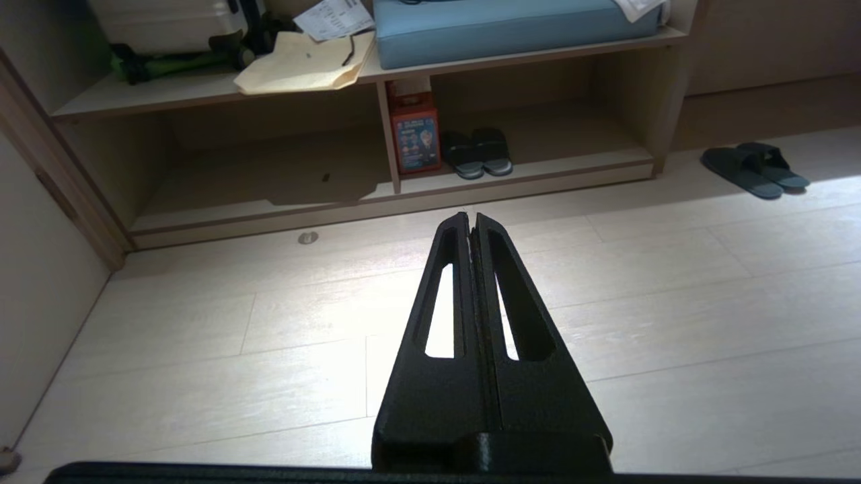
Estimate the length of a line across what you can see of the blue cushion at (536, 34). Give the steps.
Actual span ~ 70.5 cm
Opposite edges: (377, 34), (654, 34)
Apparent span = 654 - 377 = 277 px
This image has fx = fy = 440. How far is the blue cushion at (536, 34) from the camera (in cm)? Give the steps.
Depth = focal length * actual span / apparent span = 440 * 70.5 / 277 = 112.0 cm
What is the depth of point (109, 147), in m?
1.239
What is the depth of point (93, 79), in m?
1.215
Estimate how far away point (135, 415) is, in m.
0.903
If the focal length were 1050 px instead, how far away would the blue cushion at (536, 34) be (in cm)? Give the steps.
Depth = focal length * actual span / apparent span = 1050 * 70.5 / 277 = 267.2 cm
